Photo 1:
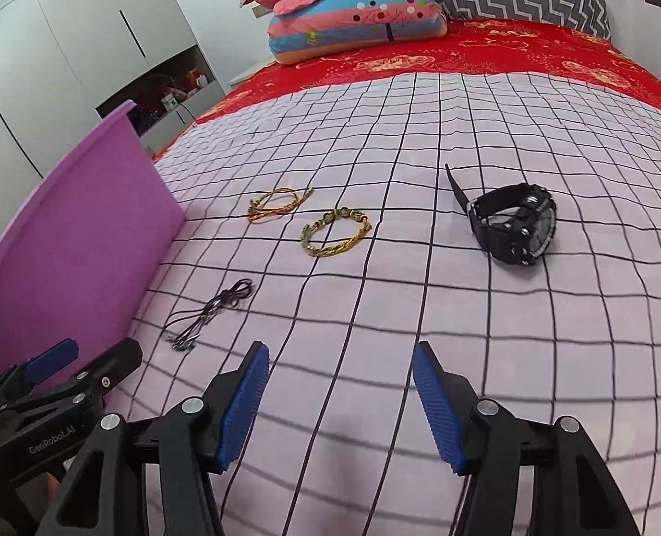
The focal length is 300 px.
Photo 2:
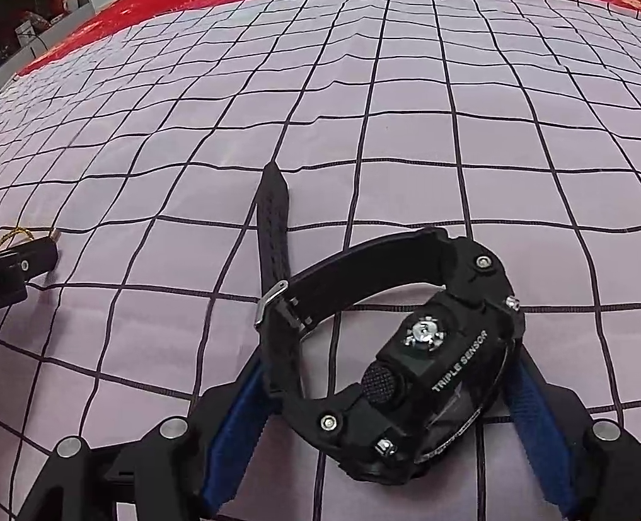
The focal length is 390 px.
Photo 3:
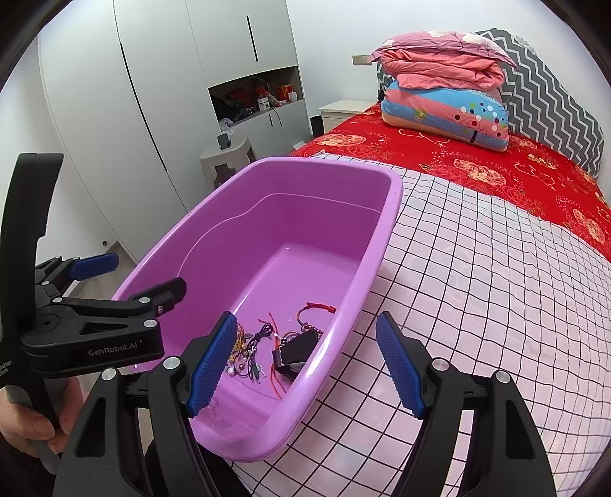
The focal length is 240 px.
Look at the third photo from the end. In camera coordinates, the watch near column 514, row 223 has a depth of 6.5 inches.
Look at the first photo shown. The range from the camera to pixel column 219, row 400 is 3.1 inches.
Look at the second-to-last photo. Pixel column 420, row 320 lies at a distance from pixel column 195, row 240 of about 4.4 inches.
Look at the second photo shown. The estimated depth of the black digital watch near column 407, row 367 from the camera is 3.0 inches.
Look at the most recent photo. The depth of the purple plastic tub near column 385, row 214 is 8.9 inches.
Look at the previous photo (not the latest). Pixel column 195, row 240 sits 6.4 inches from the camera.
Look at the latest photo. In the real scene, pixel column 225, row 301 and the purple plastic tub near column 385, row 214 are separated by 11.6 inches, point to point.
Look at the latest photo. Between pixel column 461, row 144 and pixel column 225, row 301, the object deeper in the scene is pixel column 461, row 144.
